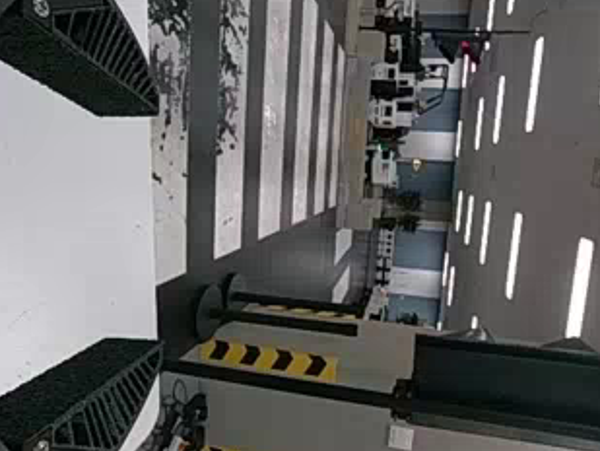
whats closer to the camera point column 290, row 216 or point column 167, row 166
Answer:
point column 167, row 166
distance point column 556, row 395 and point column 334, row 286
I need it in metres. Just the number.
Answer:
5.66
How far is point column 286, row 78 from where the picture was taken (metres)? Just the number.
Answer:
3.56
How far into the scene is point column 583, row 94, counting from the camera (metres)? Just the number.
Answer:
4.01
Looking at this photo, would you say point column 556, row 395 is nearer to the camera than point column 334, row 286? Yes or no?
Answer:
yes
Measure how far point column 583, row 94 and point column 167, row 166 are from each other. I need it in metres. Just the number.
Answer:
4.09
